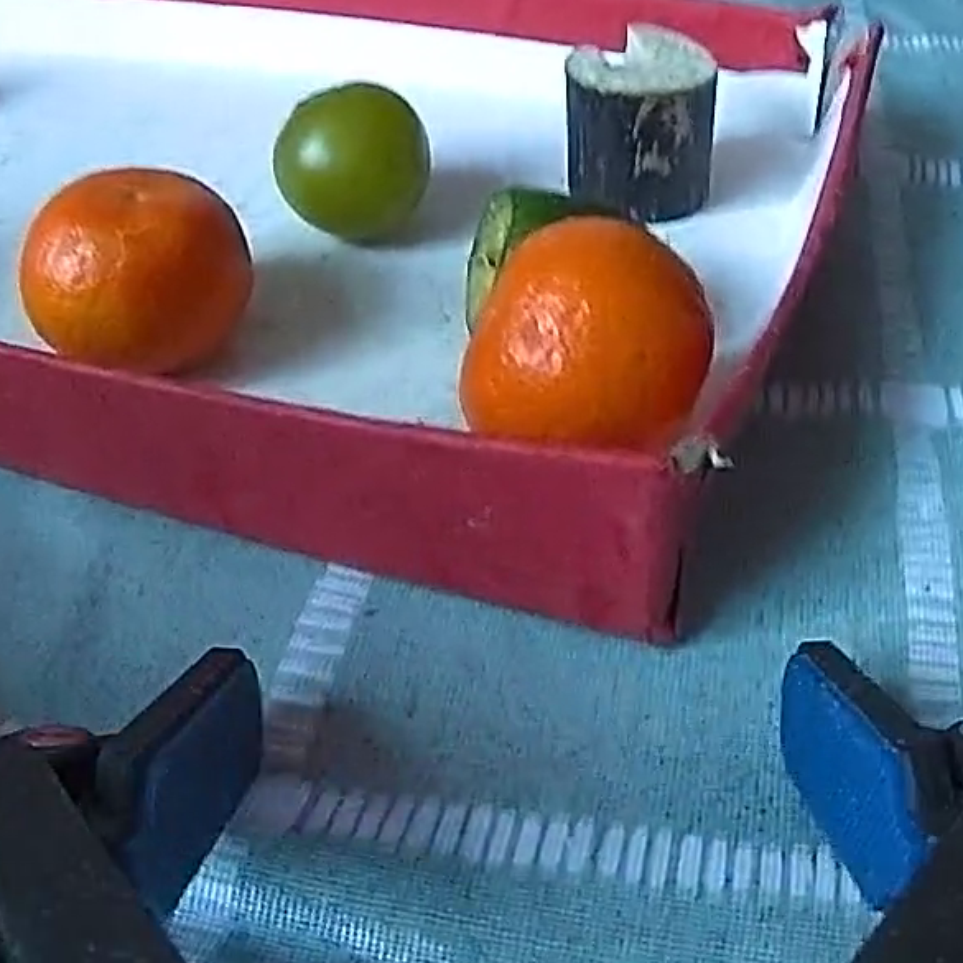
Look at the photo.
(1) Which side edge, right or left, could the tray near <330, 445> reach only after the longer sideways trip?
(1) right (2) left
Solution: (1)
(2) Should a rope on the tray near <330, 445> be pulled rightwards to centre it in the frame?
(1) yes (2) no
Solution: (1)
